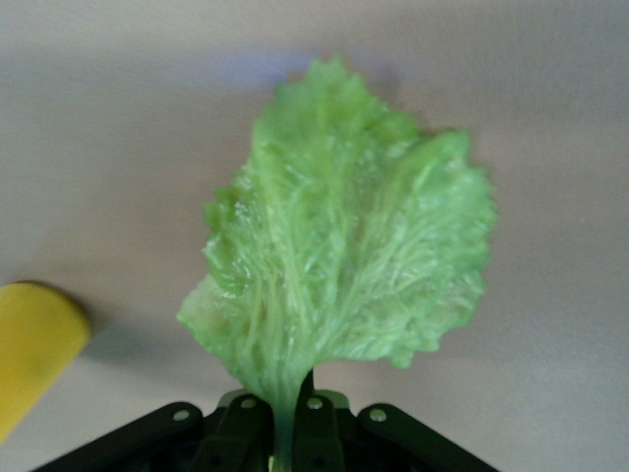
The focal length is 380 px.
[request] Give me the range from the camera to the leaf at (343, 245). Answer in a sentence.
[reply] I'd estimate 12.2 cm.
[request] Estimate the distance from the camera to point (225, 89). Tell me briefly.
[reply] 11.7 cm or so.
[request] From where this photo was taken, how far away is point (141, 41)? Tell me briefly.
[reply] 11.2 cm from the camera.
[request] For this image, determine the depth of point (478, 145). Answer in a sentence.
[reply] I'd estimate 11.6 cm.
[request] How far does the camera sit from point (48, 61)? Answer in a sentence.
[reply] That's 11.9 cm.
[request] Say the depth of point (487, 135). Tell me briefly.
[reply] Around 11.4 cm.
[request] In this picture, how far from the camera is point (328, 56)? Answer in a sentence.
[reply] The depth is 10.8 cm.
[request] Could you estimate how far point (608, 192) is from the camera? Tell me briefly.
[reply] Approximately 11.9 cm.
